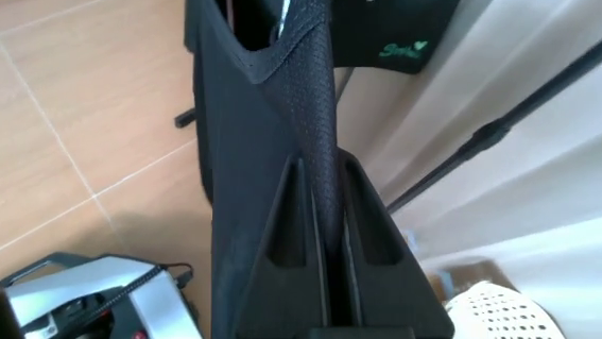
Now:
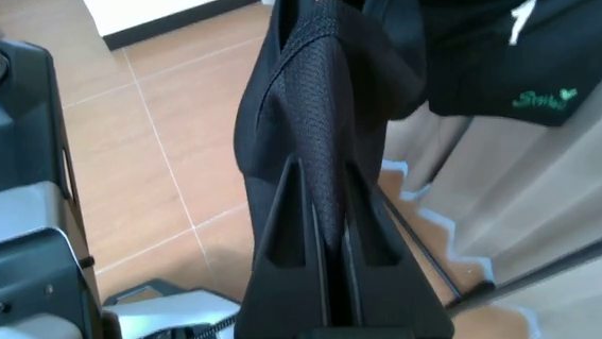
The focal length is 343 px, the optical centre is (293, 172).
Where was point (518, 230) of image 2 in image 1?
[397, 164]
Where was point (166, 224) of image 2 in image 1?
[61, 196]
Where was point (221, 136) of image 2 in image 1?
[112, 96]
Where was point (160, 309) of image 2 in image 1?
[66, 281]
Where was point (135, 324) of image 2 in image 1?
[38, 301]
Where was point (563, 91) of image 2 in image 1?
[417, 43]
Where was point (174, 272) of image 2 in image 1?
[77, 243]
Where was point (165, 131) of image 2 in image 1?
[43, 94]
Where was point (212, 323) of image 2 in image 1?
[124, 285]
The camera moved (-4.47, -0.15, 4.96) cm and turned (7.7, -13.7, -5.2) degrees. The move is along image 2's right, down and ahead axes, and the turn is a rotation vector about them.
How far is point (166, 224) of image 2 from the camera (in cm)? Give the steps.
In image 1: (61, 196)
Lens distortion: small
Corrected for the turn = (61, 196) rotated by (-7.7, 13.7, 5.2) degrees = (160, 222)
Parallax in x = 160 - 166 = -6 px, too small to triangulate
Depth by eye ≈ 118.0 cm
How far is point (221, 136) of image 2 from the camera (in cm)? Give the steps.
In image 1: (112, 96)
Lens distortion: small
Corrected for the turn = (112, 96) rotated by (-7.7, 13.7, 5.2) degrees = (214, 137)
Parallax in x = 214 - 221 = -7 px, too small to triangulate
Depth by eye ≈ 137.4 cm
